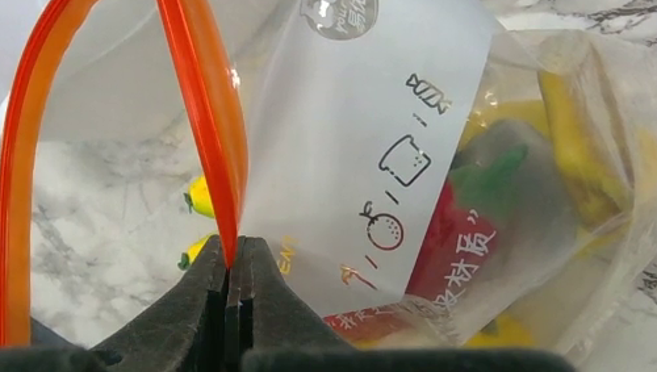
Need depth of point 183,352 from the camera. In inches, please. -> 2.8 in.
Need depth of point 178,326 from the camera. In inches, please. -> 3.3 in.
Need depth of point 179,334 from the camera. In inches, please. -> 3.2 in.
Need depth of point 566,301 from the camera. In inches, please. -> 10.4 in.
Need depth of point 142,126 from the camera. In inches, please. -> 16.0 in.
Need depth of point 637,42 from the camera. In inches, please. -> 10.7 in.
